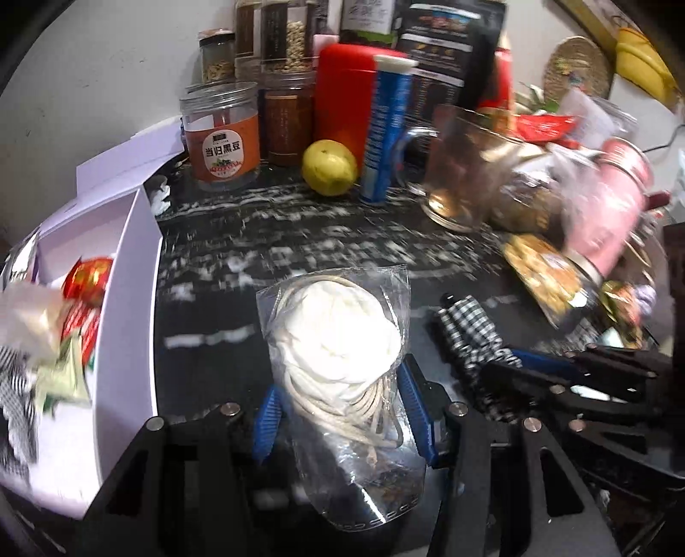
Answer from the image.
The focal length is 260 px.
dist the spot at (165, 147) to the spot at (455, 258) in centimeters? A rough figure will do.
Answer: 43
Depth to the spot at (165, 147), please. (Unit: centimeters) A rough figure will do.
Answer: 30
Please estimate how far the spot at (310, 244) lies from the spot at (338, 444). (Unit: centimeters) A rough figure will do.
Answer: 16
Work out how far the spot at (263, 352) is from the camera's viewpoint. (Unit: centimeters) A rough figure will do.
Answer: 15
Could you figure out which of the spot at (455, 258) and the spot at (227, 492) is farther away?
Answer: spot at (455, 258)
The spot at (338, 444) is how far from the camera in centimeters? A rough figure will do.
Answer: 8
